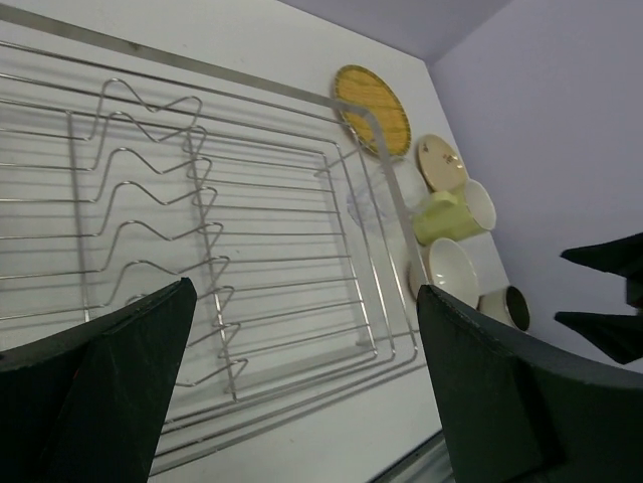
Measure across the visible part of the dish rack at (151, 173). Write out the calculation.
True span: about 34.6 cm
Edge pixels: (212, 65), (212, 453)
Span in the image = 453 - 65 = 388 px
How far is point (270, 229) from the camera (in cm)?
47.2
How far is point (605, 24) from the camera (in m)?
0.692
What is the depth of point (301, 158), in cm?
54.6
